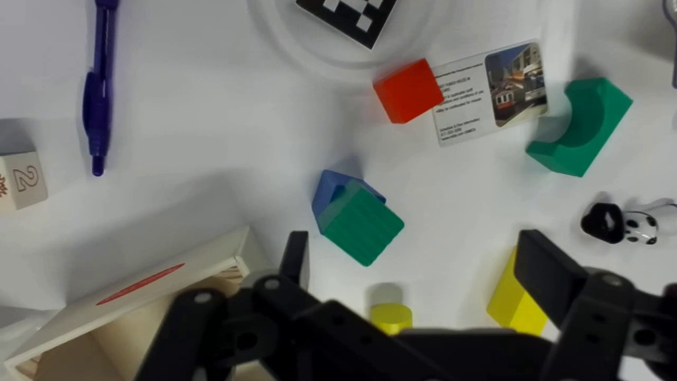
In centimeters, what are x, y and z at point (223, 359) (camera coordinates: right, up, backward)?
(-3.3, -4.7, -11.0)

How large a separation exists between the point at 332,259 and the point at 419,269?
0.07m

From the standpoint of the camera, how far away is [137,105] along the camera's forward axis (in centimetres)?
23.7

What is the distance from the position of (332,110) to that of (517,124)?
13.4cm

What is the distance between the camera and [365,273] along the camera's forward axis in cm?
28.7

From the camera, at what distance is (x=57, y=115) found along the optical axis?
0.763 ft

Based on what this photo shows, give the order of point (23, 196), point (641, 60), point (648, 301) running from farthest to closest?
point (641, 60) → point (23, 196) → point (648, 301)

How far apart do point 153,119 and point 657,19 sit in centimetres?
35.3

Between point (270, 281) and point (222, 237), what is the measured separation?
0.15m

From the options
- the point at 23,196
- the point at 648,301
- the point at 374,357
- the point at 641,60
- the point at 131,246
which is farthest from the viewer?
the point at 641,60

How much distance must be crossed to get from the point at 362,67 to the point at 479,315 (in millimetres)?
212

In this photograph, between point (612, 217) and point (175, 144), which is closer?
point (175, 144)

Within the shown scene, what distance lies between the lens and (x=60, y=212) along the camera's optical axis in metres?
0.24

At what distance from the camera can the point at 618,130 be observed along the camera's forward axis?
0.29 m

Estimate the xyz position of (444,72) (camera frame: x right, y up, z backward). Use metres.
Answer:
(0.069, 0.082, -0.262)

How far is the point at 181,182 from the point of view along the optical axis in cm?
25.2

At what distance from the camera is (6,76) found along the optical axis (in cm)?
22.4

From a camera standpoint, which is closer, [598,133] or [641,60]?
[598,133]

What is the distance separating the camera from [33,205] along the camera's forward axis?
228 millimetres

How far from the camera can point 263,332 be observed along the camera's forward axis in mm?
115

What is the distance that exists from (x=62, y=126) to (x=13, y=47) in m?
0.05

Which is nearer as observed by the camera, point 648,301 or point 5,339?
point 648,301

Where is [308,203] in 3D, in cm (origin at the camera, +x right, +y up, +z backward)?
(-2.3, -0.7, -26.7)
